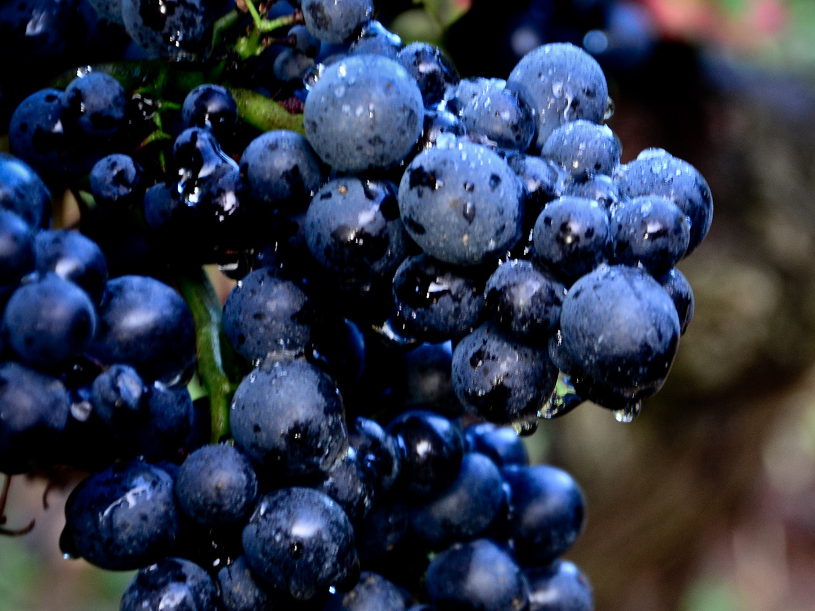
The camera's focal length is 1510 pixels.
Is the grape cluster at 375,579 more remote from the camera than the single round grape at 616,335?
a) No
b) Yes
b

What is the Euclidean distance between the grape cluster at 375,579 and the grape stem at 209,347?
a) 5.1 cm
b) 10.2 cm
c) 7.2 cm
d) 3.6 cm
d

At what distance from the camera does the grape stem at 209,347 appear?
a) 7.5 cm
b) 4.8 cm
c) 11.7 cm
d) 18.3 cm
d

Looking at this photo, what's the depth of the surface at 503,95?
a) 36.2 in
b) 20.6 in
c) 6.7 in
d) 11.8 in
c

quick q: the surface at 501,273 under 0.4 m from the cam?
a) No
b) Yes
b

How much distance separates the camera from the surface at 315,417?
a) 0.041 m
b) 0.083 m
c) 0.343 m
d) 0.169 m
d

